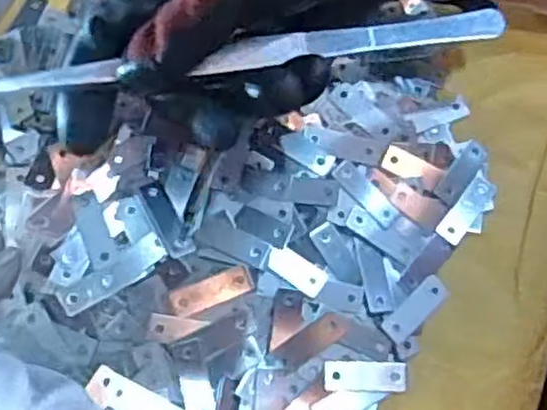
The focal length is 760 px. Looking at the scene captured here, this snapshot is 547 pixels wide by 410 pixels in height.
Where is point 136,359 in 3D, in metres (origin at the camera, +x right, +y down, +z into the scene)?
(-0.057, 0.064, 0.315)

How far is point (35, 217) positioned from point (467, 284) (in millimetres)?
192

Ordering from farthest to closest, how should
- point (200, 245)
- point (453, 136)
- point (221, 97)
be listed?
point (453, 136) > point (200, 245) > point (221, 97)

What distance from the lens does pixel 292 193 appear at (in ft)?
1.109

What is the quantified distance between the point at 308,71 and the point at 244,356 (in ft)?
0.400

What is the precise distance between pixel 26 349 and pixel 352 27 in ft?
0.615

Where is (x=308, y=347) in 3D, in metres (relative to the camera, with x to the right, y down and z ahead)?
(0.015, 0.061, 0.323)

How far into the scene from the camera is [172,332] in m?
0.319

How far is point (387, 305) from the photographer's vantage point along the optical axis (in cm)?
33.0

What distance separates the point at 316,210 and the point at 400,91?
0.254ft

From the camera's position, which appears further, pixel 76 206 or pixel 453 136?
pixel 453 136

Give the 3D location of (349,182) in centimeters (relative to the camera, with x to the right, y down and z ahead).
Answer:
(3.5, -1.0, 34.5)

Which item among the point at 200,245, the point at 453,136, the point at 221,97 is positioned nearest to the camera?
the point at 221,97

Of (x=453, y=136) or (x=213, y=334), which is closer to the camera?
(x=213, y=334)

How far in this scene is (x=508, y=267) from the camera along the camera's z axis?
34.1 centimetres

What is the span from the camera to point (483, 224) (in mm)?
348

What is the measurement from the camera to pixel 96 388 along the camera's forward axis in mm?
309

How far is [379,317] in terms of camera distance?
1.077 feet

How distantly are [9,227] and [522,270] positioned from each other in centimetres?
22.7

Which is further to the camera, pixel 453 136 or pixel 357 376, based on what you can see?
pixel 453 136

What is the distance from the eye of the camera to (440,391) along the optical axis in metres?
0.317

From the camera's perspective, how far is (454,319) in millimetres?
332

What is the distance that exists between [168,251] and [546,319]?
0.560 feet
